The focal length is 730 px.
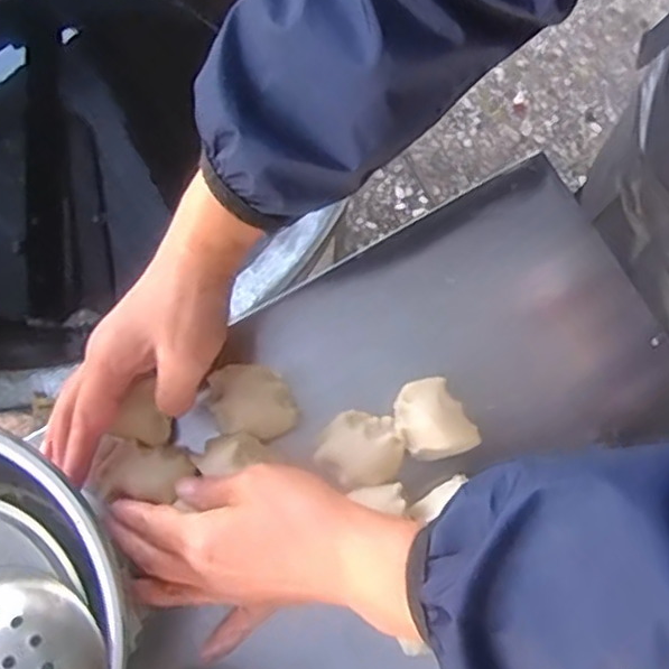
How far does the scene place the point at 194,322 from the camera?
35.4 cm

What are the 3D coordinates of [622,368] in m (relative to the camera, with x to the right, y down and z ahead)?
(0.216, 0.025, 0.549)

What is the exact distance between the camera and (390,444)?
394mm

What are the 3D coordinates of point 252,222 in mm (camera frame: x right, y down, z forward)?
(-40, -55, 357)

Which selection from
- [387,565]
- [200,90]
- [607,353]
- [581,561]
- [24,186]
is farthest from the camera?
[24,186]

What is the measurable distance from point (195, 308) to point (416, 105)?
140 millimetres

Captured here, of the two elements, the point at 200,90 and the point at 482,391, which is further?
the point at 482,391

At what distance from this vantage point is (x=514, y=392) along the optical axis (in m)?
0.562

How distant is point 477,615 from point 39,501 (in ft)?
0.842

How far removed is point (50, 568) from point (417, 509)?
0.185 metres

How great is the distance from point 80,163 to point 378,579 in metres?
0.901

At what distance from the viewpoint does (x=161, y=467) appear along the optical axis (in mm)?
388

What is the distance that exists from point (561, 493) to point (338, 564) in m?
0.101

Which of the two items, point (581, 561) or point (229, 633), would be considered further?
point (229, 633)

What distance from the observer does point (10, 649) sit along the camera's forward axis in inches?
11.98

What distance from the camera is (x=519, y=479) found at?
10.51 inches

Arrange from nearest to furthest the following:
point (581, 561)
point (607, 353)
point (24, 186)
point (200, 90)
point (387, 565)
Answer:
point (581, 561), point (387, 565), point (200, 90), point (607, 353), point (24, 186)

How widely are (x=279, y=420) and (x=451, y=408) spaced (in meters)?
0.094

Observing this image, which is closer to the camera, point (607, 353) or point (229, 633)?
point (229, 633)

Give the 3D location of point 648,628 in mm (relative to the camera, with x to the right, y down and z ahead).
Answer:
(96, 90, 223)

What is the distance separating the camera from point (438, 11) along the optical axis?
30.0 centimetres

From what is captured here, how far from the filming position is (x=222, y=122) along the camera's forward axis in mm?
331

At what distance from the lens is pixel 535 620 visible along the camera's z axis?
25.0 cm
